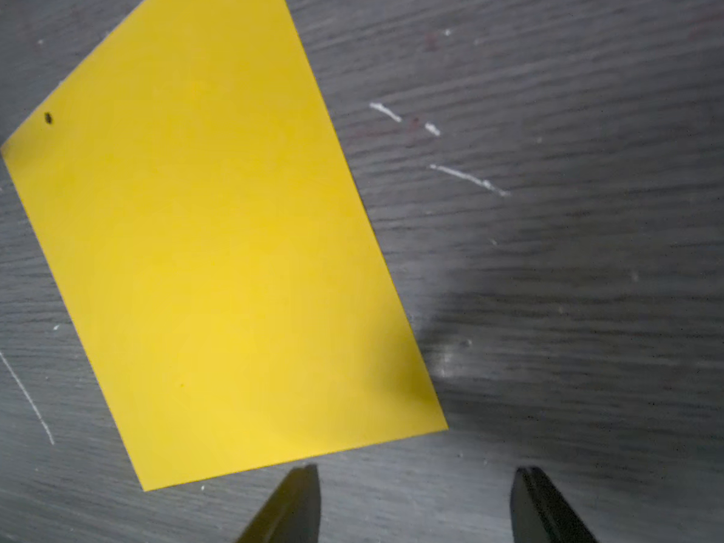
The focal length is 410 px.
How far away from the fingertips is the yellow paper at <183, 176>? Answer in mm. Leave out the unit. 116
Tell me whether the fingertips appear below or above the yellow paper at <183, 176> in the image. below
